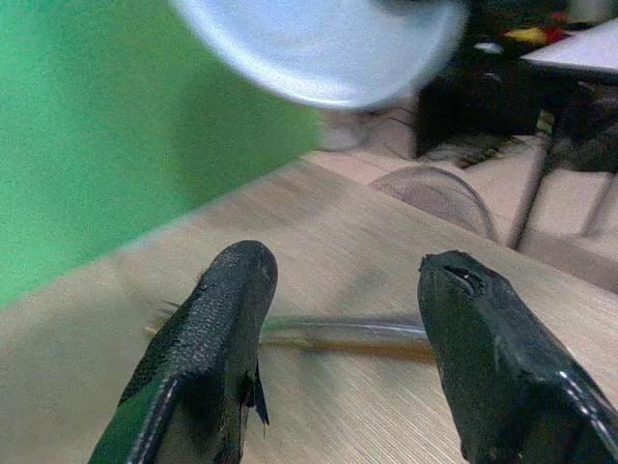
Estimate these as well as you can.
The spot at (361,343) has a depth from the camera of 25.2 cm.
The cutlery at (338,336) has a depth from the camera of 25.9 cm.
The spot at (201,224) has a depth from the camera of 38.3 cm.
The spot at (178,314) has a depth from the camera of 6.7 cm.
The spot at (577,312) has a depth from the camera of 25.2 cm.
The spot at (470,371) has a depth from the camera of 7.3 cm.
